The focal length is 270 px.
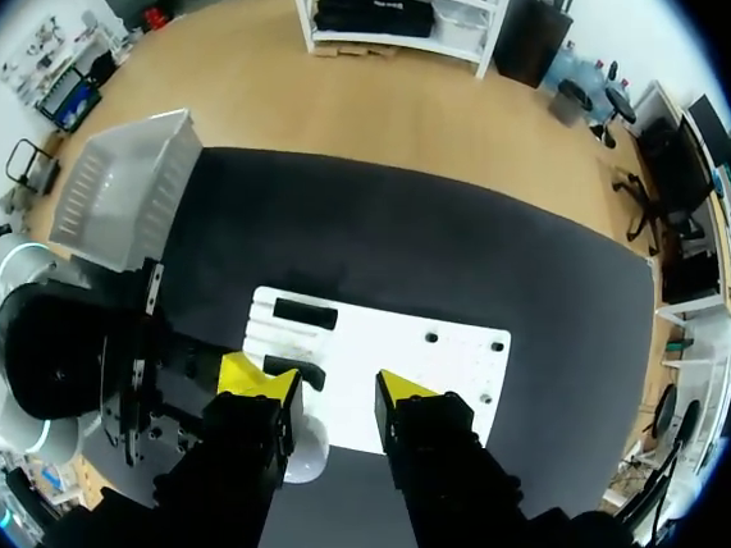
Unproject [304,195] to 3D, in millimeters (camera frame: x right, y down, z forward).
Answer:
(-75, -98, 320)

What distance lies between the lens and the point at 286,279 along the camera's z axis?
299 millimetres

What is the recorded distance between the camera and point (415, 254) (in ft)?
0.998

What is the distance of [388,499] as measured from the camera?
0.243 m

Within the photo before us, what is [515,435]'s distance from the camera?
25.6cm

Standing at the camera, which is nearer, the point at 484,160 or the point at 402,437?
the point at 402,437

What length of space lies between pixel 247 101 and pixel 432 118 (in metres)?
1.071

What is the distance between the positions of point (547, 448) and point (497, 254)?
28.1 cm

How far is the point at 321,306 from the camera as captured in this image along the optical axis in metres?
0.287

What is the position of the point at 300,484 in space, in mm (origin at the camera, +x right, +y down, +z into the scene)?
(-75, 256, 248)

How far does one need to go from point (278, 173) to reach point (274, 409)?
318mm

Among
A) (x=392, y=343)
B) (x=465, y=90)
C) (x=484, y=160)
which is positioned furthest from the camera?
(x=465, y=90)

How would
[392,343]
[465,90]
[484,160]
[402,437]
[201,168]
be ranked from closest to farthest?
[402,437]
[392,343]
[201,168]
[484,160]
[465,90]

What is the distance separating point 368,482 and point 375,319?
19.9 centimetres

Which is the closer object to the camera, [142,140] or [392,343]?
[392,343]

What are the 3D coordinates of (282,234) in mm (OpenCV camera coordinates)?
(-98, -47, 310)

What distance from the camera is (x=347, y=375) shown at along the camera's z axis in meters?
0.271

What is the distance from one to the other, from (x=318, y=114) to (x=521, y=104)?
50.11 inches

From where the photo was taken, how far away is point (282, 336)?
0.279 m

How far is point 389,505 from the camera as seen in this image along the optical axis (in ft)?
0.792

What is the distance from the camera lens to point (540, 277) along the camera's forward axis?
0.297 metres

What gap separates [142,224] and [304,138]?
112.9 centimetres

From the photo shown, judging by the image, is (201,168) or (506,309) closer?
(506,309)
